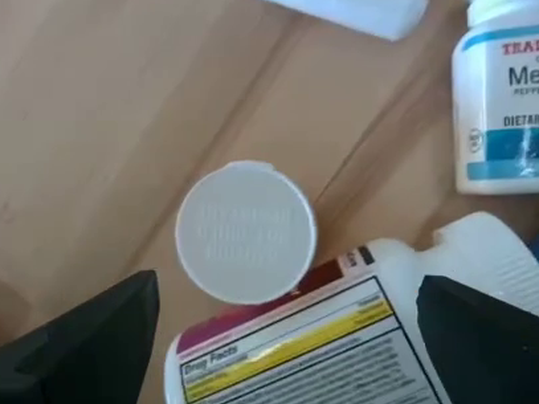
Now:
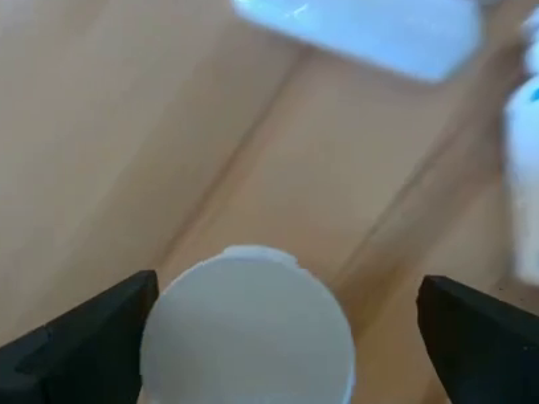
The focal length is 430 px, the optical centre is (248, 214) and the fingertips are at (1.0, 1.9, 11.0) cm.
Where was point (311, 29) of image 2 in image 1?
[298, 0]
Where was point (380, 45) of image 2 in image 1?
[348, 8]
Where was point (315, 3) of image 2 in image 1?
out of view
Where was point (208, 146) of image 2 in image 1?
[217, 99]
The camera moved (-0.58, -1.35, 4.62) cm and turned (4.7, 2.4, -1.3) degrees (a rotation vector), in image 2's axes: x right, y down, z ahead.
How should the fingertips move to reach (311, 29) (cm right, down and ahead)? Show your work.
In image 1: (298, 0)
Lens distortion: small
Corrected for the turn = (298, 0) rotated by (-4.7, -2.4, 1.3) degrees = (283, 44)
Disparity in x = 283 - 311 = -28 px
Pixels from centre = 283 - 248 = 35 px
Depth = (focal length * move right - pixels from centre * move ahead) / disparity = (430 * (-0.58) - 35 * 4.62) / (-28) = (-249.4 - 161.7) / (-28) = -411.1 / (-28) = 14.7 cm
Right of the camera = (x - centre x) * depth / focal length = (311 - 248) * 14.7 / 430 = 2.2 cm
Down from the camera = (y - centre y) * depth / focal length = (29 - 214) * 14.7 / 430 = -6.3 cm
Offset = (right, down, depth) - fingertips = (2.2, -6.3, 14.7) - (1.0, 1.9, 11.0) = (1.2, -8.2, 3.7) cm
Would closing now pinch that exact spot? no
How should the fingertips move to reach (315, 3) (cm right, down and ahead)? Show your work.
In image 1: out of view, so can't triangulate
Depth by eye: about 13.8 cm
Right of the camera = (x - centre x) * depth / focal length = (315 - 248) * 13.8 / 430 = 2.2 cm
Down from the camera = (y - centre y) * depth / focal length = (3 - 214) * 13.8 / 430 = -6.8 cm
Offset = (right, down, depth) - fingertips = (2.2, -6.8, 13.8) - (1.0, 1.9, 11.0) = (1.2, -8.7, 2.8) cm
Would closing now pinch that exact spot? no
